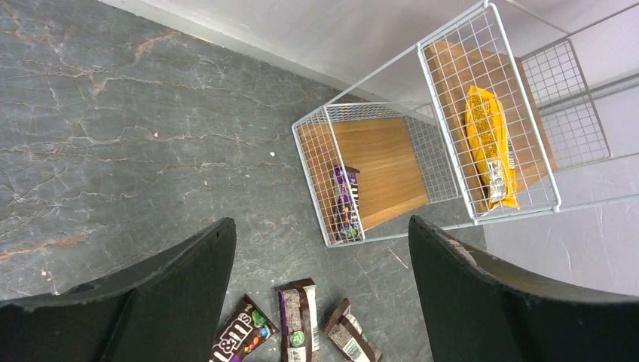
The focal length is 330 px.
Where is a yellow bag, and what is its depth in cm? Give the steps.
Location: (490, 147)
Edges: (478, 88), (501, 205)
Apparent span = sqrt((501 - 478)**2 + (205 - 88)**2) = 119 px
Actual span ~ 11.9 cm
Depth = focal length * actual span / apparent span = 330 * 11.9 / 119 = 33.0 cm
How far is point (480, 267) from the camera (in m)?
0.086
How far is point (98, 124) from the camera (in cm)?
34.5
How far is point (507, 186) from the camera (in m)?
0.334
